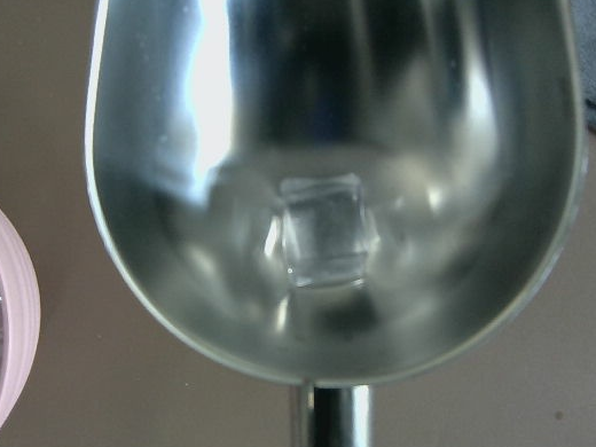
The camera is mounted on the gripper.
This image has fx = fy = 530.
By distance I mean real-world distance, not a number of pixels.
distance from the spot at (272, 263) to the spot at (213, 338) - 3 cm
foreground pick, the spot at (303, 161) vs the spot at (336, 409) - the spot at (336, 409)
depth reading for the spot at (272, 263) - 15 cm
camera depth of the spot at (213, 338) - 14 cm
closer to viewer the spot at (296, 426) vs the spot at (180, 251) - the spot at (296, 426)
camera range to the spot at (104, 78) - 14 cm
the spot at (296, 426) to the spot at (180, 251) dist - 6 cm
